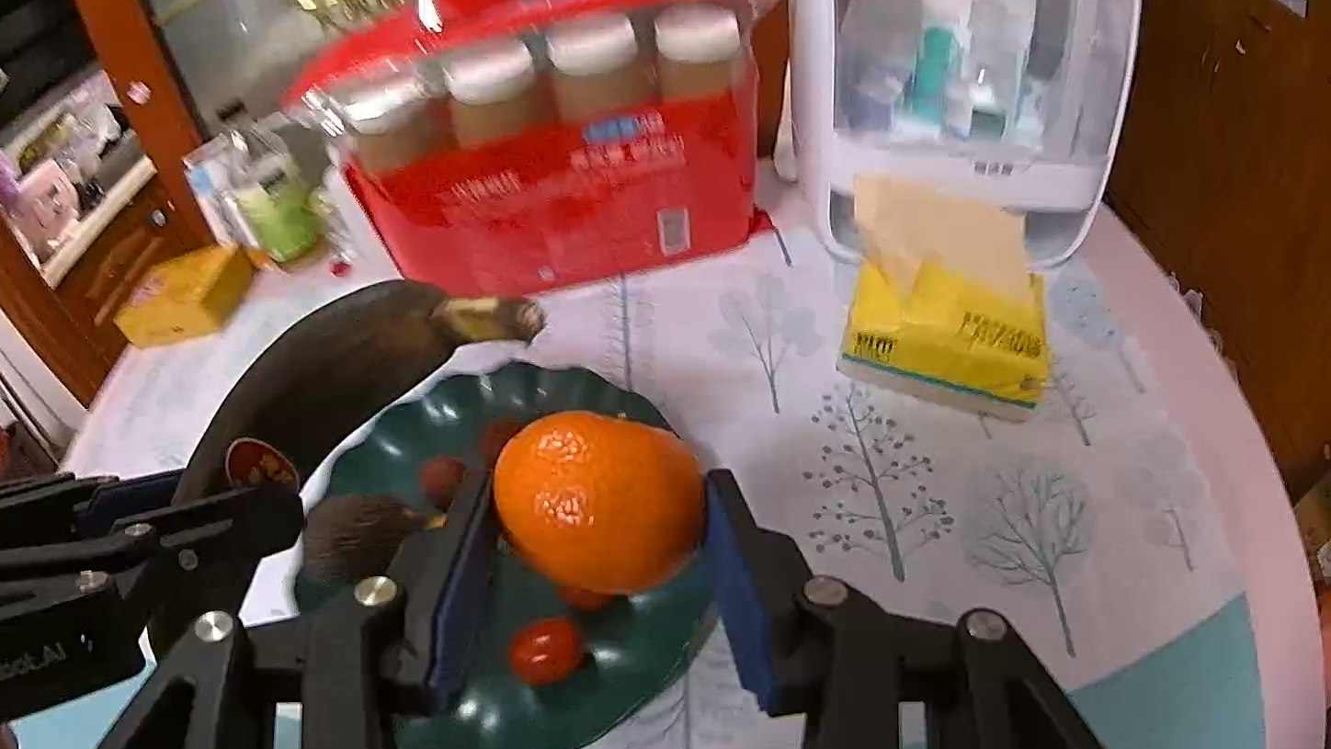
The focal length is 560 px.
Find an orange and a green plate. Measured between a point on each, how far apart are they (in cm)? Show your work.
Orange: pixel (597, 502), depth ≈ 10.4 cm
Green plate: pixel (506, 722), depth ≈ 21.5 cm
Offset in the image plane ≈ 15.5 cm
Depth offset = 21.5 − 10.4 = 11.1 cm
Total distance = √(offset in the image plane² + depth offset²) = √(15.5² + 11.1²) = 19.1 cm
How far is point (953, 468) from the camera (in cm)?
27.2
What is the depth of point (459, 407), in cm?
35.1
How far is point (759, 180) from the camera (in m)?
0.502
